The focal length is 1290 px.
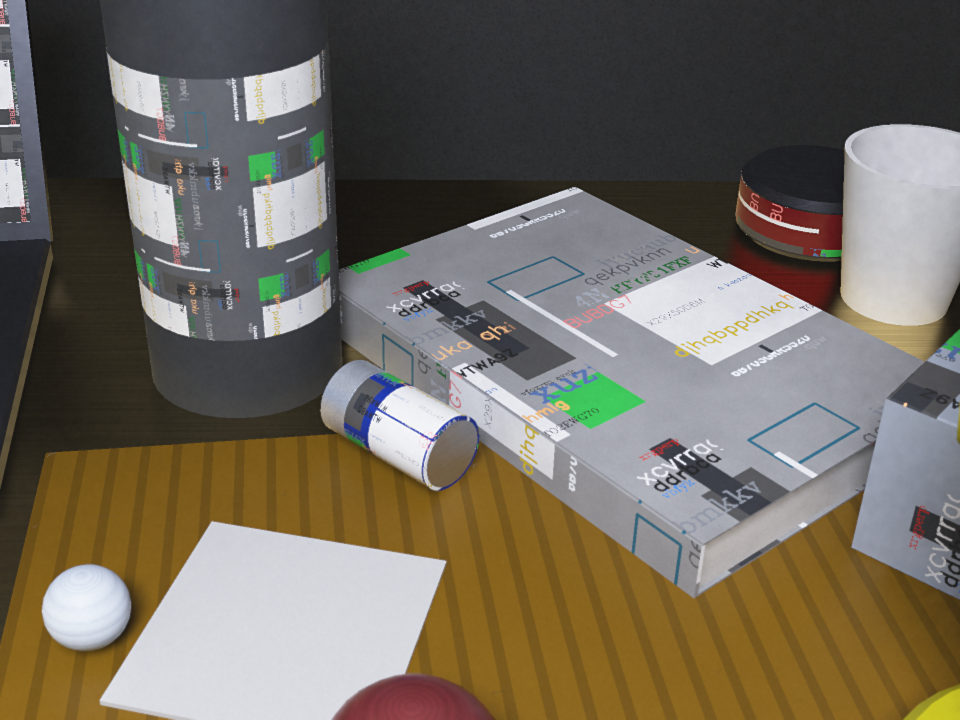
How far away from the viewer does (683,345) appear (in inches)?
22.60

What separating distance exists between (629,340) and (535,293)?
0.189 feet

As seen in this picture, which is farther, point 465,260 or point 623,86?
point 623,86

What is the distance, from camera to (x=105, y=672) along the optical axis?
0.44 metres

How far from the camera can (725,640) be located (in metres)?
0.46

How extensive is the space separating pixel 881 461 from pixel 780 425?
57 mm

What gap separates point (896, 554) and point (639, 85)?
19.91 inches

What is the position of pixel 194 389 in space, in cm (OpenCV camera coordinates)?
(-12.4, 1.3, 56.0)

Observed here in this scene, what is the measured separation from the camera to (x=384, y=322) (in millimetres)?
586

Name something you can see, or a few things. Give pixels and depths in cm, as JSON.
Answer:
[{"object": "cup", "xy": [901, 223], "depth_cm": 60.8}, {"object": "battery", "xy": [400, 424], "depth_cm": 51.5}]

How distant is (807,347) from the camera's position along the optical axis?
575 millimetres

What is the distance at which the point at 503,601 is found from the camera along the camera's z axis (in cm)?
47.1

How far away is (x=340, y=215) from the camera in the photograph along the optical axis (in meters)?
0.73

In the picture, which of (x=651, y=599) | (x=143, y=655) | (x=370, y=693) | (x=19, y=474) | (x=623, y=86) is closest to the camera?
(x=370, y=693)

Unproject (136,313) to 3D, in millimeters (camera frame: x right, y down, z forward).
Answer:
(-170, -23, 638)

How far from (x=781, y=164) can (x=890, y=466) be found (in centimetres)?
29.1

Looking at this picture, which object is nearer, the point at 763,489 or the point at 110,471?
the point at 763,489

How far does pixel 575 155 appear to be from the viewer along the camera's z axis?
0.94 m
